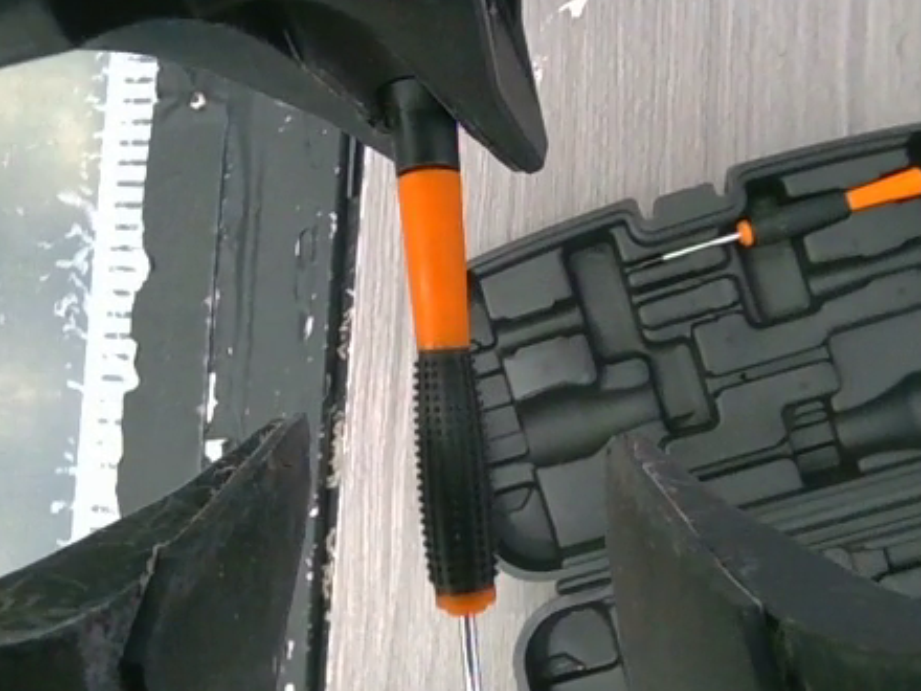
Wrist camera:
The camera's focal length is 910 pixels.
Operator: Which direction and how far sideways to align the fingertips with the long screwdriver at pixel 425,137?
Robot: 0.005 m left.
Operator: Along the gripper's forward direction, how far do the fingertips have left to the black knurled grip at pixel 451,436?
Robot: 0.006 m.
Operator: What distance along the pointing axis separates the jaws from the long screwdriver at pixel 425,137?
Robot: 0.048 m.
